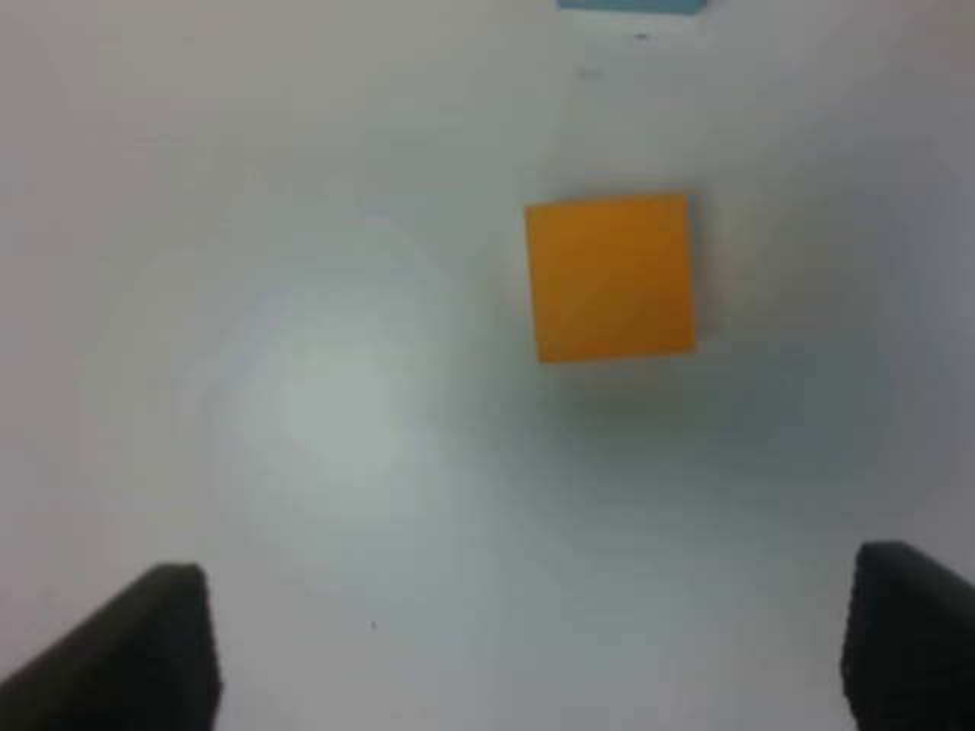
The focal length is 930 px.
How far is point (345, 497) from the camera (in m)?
0.286
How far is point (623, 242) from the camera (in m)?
0.237
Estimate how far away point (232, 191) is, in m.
0.285
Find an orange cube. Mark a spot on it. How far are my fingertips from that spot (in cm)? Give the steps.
Where the fingertips would meet: pixel (510, 598), depth ≈ 12.0 cm
Orange cube: pixel (613, 277), depth ≈ 23.7 cm
Ahead = object depth - fingertip depth = 23.7 - 12.0 = 11.7 cm
Right of the fingertips ≈ 2.9 cm
Down from the fingertips ≈ -5.3 cm
Straight-line distance = sqrt(ahead^2 + right^2 + down^2) = sqrt(11.7^2 + 2.9^2 + (-5.3)^2) = 13.2 cm
